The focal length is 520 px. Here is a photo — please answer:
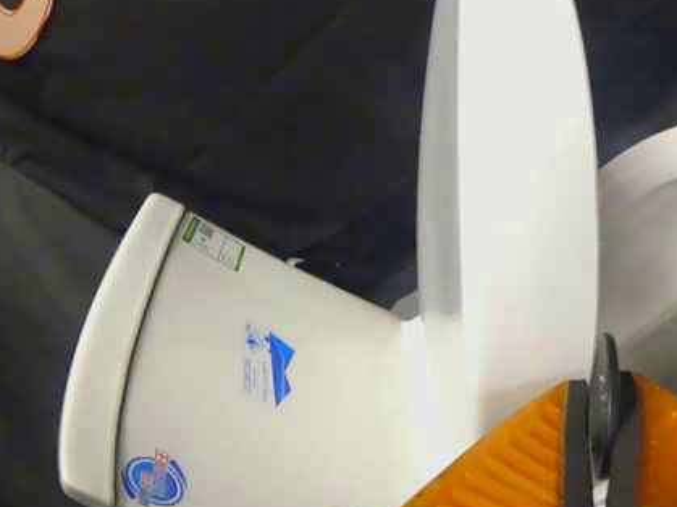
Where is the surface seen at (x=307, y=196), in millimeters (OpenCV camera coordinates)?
(-76, -151, 1261)

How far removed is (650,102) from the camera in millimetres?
993

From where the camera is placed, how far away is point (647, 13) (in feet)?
2.67

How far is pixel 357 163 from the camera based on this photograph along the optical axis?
46.25 inches

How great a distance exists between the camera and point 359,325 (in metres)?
0.62

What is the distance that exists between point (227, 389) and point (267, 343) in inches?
3.37

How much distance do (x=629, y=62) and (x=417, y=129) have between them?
50.5cm

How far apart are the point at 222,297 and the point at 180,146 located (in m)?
0.74

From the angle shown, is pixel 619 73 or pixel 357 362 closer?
pixel 357 362

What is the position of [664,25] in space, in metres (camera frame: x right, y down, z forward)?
(0.650, -0.557, 0.829)

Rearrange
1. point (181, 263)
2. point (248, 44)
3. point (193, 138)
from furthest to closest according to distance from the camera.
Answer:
point (193, 138), point (248, 44), point (181, 263)

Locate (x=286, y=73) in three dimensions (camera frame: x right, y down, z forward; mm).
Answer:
(-128, -391, 993)

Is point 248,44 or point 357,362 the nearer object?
point 357,362

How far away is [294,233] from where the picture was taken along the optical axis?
136.9 centimetres

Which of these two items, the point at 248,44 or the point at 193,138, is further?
the point at 193,138

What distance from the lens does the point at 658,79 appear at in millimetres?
940

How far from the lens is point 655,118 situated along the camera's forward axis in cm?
102.3

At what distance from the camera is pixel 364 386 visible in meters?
0.55

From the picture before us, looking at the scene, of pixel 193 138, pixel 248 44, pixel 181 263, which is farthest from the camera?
pixel 193 138

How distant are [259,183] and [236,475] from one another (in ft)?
3.04

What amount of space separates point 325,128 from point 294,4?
0.32 meters

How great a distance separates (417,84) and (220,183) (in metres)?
0.54

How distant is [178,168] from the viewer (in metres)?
1.20
